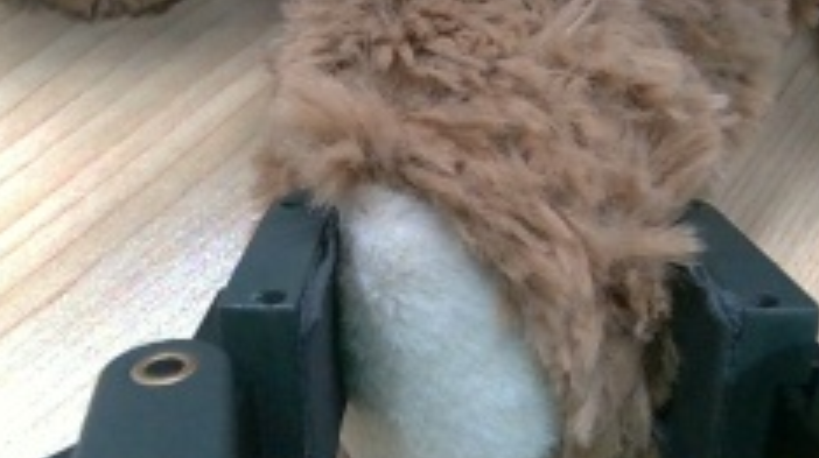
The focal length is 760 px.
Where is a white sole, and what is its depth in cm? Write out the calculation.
Location: (446, 365)
Endpoints: (349, 361), (535, 357)
Size in the image = √((535 − 349)² + (361 − 357)²) = 186 px
Physical size ≈ 2.1 cm
Distance = focal length × physical size / size in the image = 760 × 2.1 / 186 = 8.6 cm
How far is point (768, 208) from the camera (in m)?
0.15
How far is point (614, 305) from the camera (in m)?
0.08
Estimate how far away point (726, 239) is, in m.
0.09
